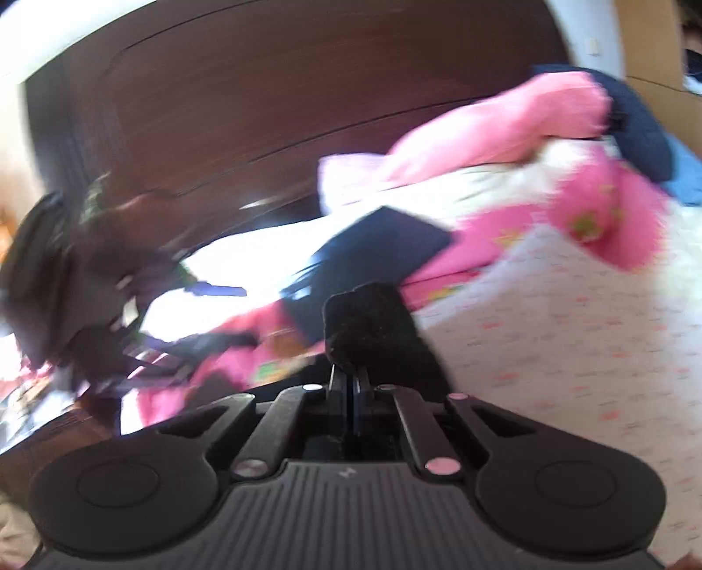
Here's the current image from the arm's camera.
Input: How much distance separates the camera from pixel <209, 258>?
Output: Maybe 49.4 centimetres.
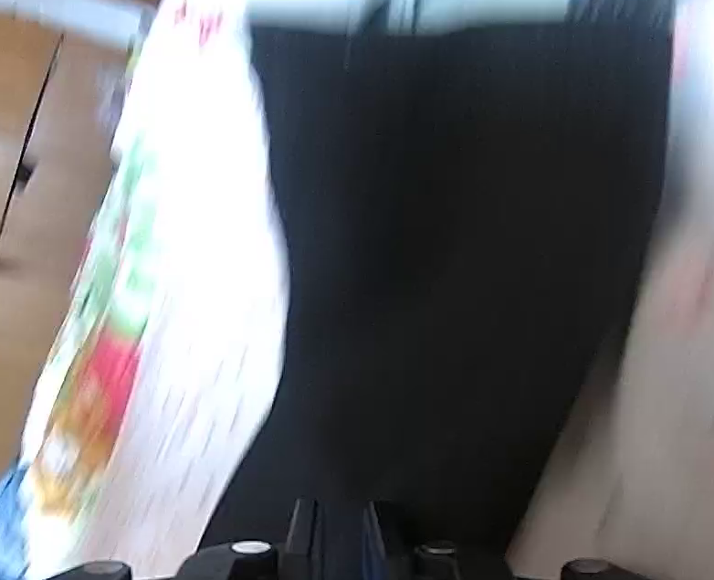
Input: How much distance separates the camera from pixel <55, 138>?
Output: Maybe 200.9 centimetres.
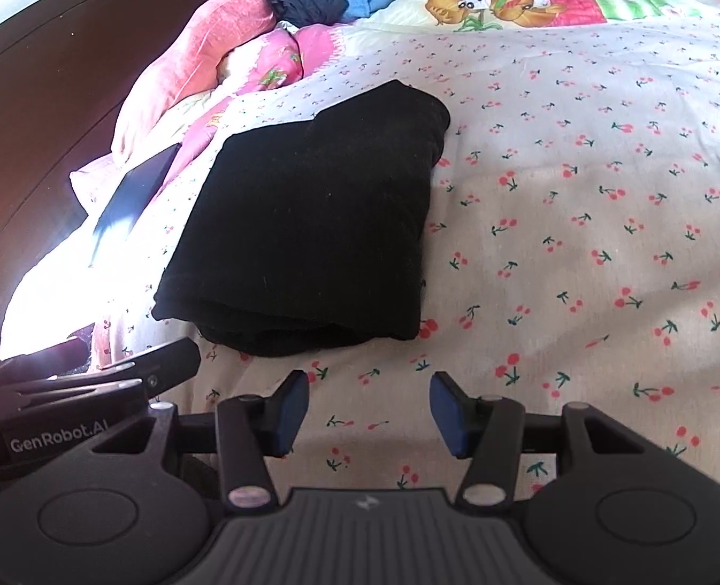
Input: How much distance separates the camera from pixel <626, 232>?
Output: Maybe 17.7 centimetres.
